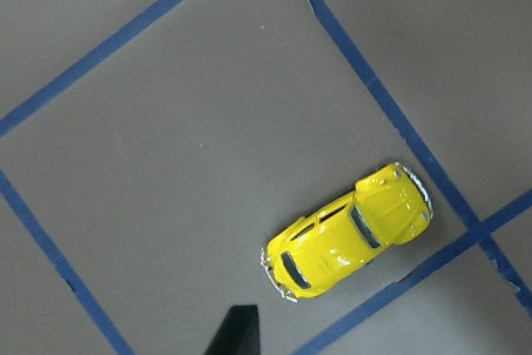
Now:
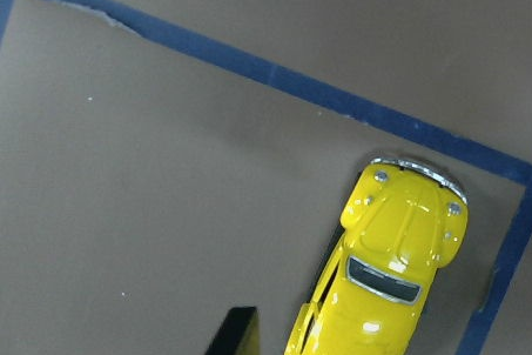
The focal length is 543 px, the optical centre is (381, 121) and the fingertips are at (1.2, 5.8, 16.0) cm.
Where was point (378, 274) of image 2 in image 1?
[364, 224]
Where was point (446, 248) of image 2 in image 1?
[406, 234]
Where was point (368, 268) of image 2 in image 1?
[360, 217]
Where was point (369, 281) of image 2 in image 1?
[358, 224]
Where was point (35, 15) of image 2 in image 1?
out of view
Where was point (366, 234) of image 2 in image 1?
[370, 199]
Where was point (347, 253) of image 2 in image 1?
[353, 202]
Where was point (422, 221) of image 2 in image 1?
[403, 211]
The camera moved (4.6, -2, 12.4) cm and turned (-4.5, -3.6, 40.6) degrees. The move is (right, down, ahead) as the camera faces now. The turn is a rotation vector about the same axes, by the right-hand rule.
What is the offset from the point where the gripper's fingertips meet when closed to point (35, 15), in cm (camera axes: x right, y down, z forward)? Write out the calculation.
Match in image 1: out of view, so can't triangulate
Depth by eye: about 21.0 cm
Right of the camera = (x - centre x) * depth / focal length = (35 - 381) * 21.0 / 543 = -13.4 cm
Down from the camera = (y - centre y) * depth / focal length = (15 - 121) * 21.0 / 543 = -4.1 cm
From the fingertips = (right, down, depth) - fingertips = (-13.4, -4.1, 21.0) - (1.2, 5.8, 16.0) = (-14.6, -9.9, 5.0) cm
Between the fingers? no
